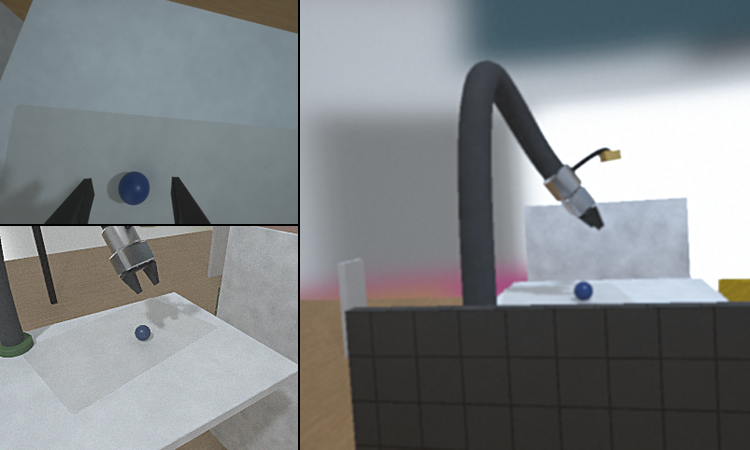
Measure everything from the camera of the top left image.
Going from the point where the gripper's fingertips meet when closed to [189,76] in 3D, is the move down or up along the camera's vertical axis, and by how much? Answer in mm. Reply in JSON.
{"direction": "up", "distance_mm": 105}

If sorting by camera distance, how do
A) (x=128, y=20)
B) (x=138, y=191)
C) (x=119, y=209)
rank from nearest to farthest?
(x=138, y=191)
(x=119, y=209)
(x=128, y=20)

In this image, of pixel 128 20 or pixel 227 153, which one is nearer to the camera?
pixel 227 153

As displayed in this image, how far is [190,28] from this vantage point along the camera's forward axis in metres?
0.32

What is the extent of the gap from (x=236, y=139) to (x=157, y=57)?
0.17m

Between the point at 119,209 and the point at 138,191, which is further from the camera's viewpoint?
the point at 119,209

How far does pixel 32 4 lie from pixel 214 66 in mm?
320

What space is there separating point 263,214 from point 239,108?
15.2 centimetres

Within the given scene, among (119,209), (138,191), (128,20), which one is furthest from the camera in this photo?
(128,20)

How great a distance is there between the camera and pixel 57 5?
0.33 metres

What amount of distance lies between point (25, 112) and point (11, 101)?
0.03m

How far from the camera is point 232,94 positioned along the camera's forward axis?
299mm

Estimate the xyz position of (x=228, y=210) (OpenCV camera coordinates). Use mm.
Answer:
(113, 141, 277)

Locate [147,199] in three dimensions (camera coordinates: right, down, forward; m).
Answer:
(-0.002, 0.127, 0.283)

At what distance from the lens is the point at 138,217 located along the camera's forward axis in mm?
280

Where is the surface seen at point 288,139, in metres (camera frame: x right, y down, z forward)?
(0.205, 0.041, 0.287)

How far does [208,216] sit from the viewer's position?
0.28 meters

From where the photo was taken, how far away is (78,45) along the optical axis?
0.32 meters

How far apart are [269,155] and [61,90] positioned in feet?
1.09

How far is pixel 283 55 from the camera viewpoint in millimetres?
304

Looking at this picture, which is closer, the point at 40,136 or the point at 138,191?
the point at 138,191

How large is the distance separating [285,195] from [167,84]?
23.2cm

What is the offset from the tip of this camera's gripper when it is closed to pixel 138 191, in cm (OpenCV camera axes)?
(-0.1, 5.1, 11.5)

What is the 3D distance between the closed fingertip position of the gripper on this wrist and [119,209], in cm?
18.1

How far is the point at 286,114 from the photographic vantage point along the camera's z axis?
0.29 metres

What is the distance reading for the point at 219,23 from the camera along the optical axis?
1.030ft

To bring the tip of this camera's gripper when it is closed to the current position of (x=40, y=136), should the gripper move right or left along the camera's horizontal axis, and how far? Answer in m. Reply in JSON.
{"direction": "left", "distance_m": 0.156}
